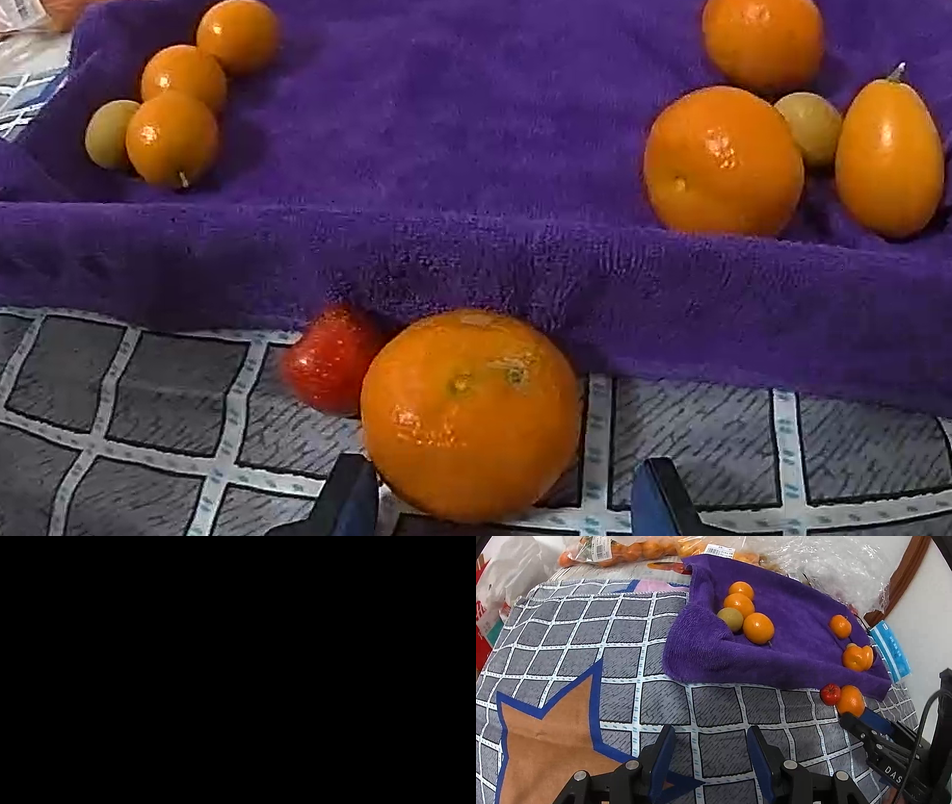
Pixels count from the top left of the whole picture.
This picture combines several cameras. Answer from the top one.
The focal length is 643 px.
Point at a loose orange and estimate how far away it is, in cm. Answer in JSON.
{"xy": [471, 416], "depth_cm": 10.8}
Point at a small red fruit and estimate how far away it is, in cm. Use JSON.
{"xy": [334, 370], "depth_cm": 12.7}
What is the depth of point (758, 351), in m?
0.128
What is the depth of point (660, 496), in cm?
10.0
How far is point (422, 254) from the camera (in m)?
0.127
